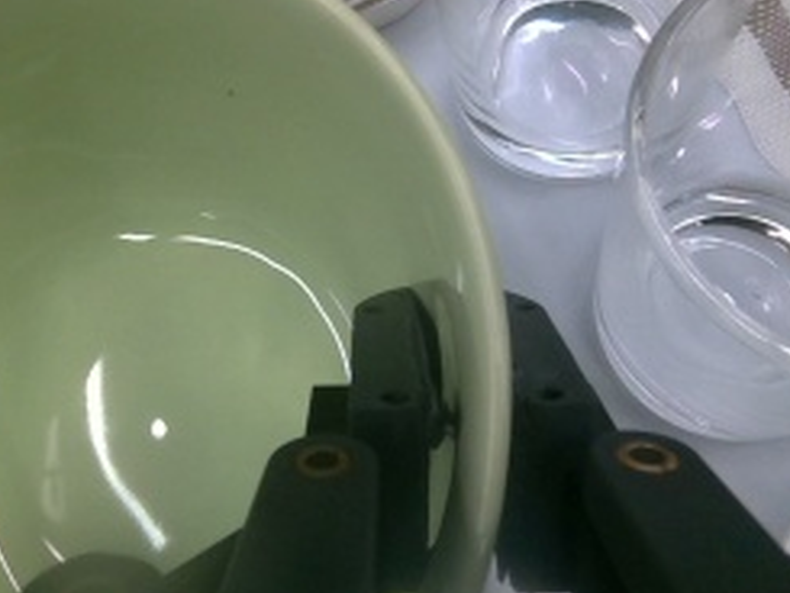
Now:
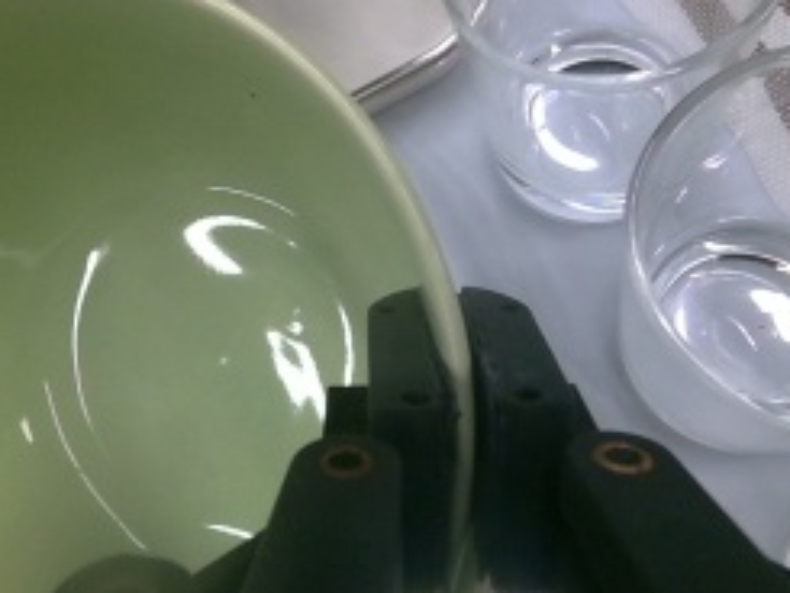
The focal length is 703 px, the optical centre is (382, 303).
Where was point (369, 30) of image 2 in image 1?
out of view
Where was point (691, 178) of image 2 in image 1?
[685, 130]
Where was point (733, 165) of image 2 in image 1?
[724, 123]
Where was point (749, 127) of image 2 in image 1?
[740, 80]
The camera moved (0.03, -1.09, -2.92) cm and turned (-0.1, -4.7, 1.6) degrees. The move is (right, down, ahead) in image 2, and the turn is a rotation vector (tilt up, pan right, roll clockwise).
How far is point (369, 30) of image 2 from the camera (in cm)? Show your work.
Same point in image 1: out of view, so can't triangulate
Depth by eye ≈ 25.5 cm
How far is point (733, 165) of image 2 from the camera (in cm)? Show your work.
Same point in image 1: (724, 123)
Lens distortion: small
Corrected for the turn = (724, 123) rotated by (0.1, 4.7, -1.6) degrees = (793, 103)
Parallax in y = 103 − 165 = -62 px
Pixels from centre = 103 − 303 = -200 px
Depth = (focal length × move down − pixels from centre × move ahead) / parallax = (703 × (-1.09) − (-200) × (-2.92)) / (-62) = (-766.27 − 584) / (-62) = -1350.27 / (-62) = 21.8 cm
